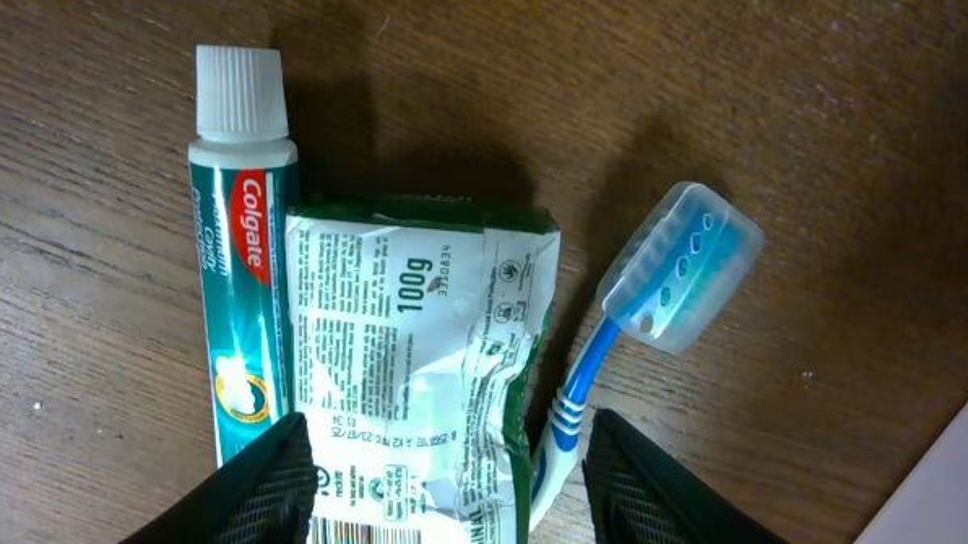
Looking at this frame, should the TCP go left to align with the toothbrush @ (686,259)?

No.

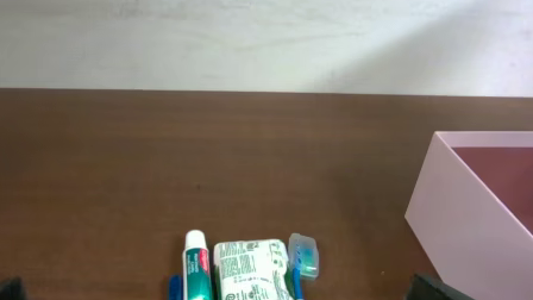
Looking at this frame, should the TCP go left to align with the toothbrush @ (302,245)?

No.

